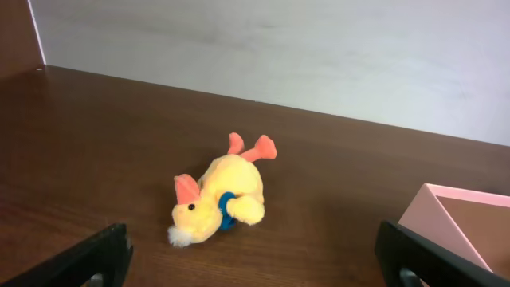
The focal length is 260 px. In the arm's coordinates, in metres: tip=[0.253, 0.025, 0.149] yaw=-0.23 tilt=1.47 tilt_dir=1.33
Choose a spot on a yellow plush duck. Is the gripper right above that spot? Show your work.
Yellow plush duck: pixel (221, 199)
Where the gripper would land: below the picture
Gap right in the picture ~ -0.017 m
Gap up in the picture ~ 0.135 m
Picture right, in the arm's axes = (cos(yaw), sin(yaw)) = (cos(-0.23), sin(-0.23)) = (0.974, -0.228)
Picture up, in the arm's axes = (-sin(yaw), cos(yaw)) = (0.228, 0.974)
Move = gap right * picture right + gap up * picture up = -0.017 * (0.974, -0.228) + 0.135 * (0.228, 0.974) = (0.014, 0.135) m
Target = tip + move = (0.253, 0.025) + (0.014, 0.135) = (0.267, 0.160) m
Length of the move = sqrt(0.014**2 + 0.135**2) = 0.136 m
Lined up (within 0.02 m)? 0.136 >= 0.02, so no
